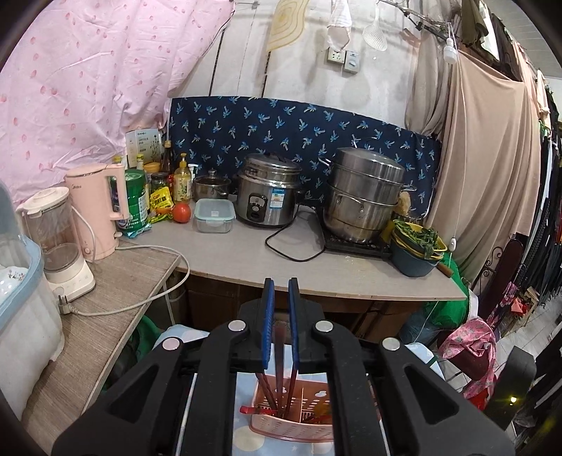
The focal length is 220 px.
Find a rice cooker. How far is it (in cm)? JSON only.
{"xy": [266, 196], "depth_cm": 77.2}
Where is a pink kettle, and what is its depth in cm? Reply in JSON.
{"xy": [98, 207], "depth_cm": 40.5}
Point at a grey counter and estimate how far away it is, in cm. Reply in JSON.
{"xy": [245, 245], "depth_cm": 71.5}
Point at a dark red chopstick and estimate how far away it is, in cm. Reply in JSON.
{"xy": [279, 350], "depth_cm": 12.0}
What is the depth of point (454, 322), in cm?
71.6
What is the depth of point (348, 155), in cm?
68.4
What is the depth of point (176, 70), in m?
0.727
